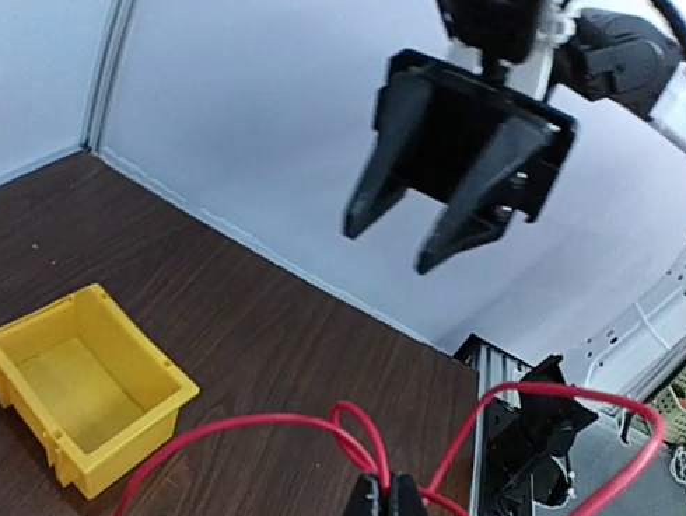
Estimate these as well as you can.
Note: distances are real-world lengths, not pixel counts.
I want to know how far the spot at (515,60) is from the spot at (151,268). Answer in a sentence. That's roughly 488mm.
Of the two, the spot at (328,467) and the spot at (151,268), which is closest to the camera? Answer in a sentence. That's the spot at (328,467).
how far away is the spot at (241,433) from the spot at (419,184)
Tell me briefly. Approximately 305mm.
Who's farther from the camera here, the spot at (102,251) or the spot at (419,184)? Answer in a sentence. The spot at (102,251) is farther.
How far does the spot at (42,431) sit from the spot at (102,251)? Tell me briefly. ~288mm
Find the distance between the spot at (42,431) and the camera. Tell me briefly. Roughly 282mm.
What is the depth value of the spot at (515,60)? Tell me briefly. 175mm or so.
